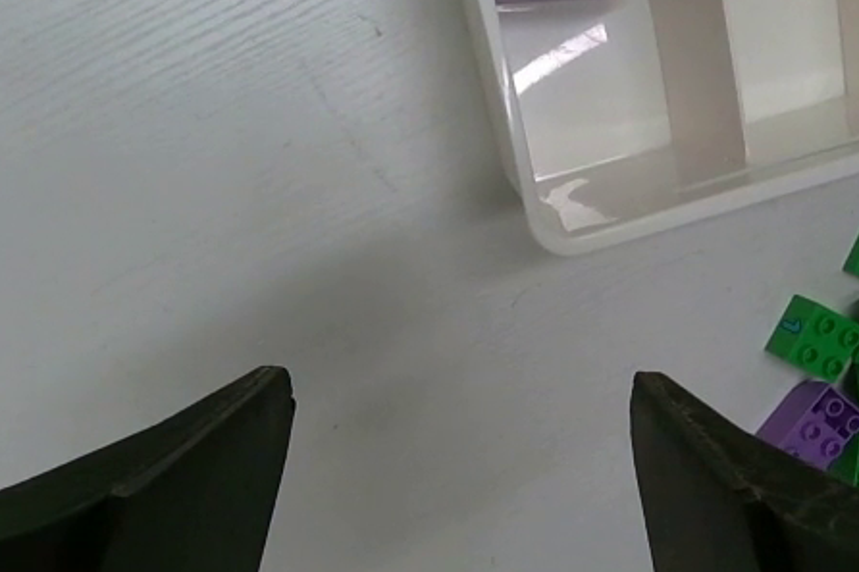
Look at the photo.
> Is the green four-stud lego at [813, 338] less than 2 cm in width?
Nope.
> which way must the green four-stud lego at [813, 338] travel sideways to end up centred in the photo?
left
